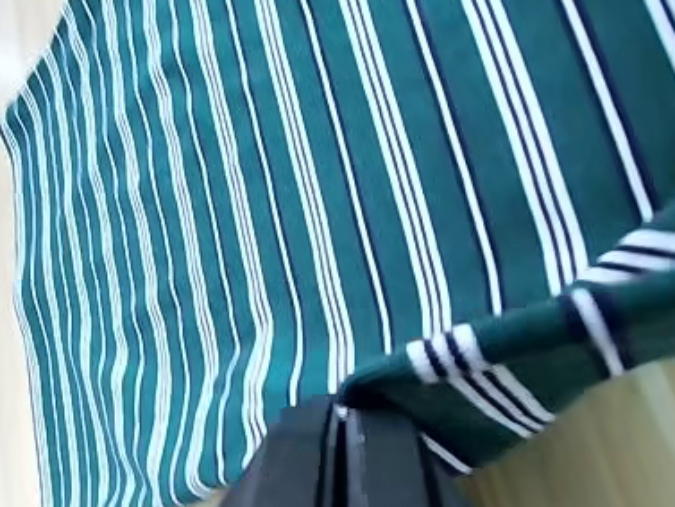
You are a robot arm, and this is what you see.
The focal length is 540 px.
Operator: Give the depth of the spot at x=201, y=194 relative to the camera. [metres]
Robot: ~0.205 metres.
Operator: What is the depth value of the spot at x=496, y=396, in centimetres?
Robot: ~8.3 centimetres.
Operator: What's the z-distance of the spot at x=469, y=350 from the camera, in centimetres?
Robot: ~7.8 centimetres.
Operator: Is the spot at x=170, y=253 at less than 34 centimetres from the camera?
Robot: Yes.
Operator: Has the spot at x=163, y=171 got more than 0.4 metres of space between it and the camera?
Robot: No.
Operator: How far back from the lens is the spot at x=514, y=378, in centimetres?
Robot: ~8.1 centimetres.
